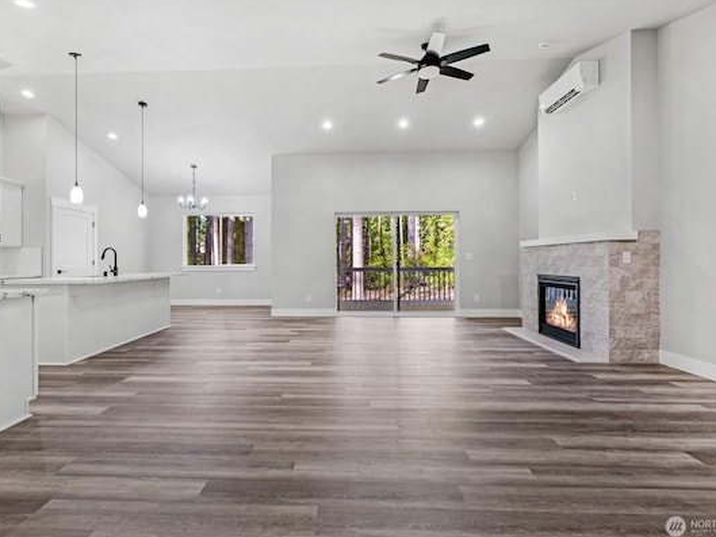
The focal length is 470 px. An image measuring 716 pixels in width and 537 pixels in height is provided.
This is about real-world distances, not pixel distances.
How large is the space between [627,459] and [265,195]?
9424 mm

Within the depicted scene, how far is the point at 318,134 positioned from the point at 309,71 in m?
1.74

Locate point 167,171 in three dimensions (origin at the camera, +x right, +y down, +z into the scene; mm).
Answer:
(-3987, -2036, 9517)

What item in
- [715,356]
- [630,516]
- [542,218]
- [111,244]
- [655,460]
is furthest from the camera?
[111,244]

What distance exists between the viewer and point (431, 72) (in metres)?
4.96

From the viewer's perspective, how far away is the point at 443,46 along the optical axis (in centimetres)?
504

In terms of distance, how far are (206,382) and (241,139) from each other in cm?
556

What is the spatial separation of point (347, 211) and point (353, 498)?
7.17 metres

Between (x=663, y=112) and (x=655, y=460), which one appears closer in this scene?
(x=655, y=460)

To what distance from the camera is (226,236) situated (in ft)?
36.2

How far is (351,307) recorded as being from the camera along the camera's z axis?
908 cm

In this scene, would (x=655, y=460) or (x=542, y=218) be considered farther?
(x=542, y=218)

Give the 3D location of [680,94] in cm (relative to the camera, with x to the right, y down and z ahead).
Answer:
(297, -161, 446)

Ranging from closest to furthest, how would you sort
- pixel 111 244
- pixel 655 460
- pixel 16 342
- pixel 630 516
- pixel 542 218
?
pixel 630 516
pixel 655 460
pixel 16 342
pixel 542 218
pixel 111 244

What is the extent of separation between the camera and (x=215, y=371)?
4250 mm

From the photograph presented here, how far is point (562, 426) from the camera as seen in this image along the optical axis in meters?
2.88

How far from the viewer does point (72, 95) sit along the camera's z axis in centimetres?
688

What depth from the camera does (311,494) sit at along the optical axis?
6.58ft

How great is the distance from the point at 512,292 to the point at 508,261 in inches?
22.7

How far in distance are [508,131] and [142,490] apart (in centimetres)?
774

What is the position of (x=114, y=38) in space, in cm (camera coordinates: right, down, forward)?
(-250, -236, 463)

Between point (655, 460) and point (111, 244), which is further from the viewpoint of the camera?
point (111, 244)

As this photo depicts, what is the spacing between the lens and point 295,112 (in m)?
7.39
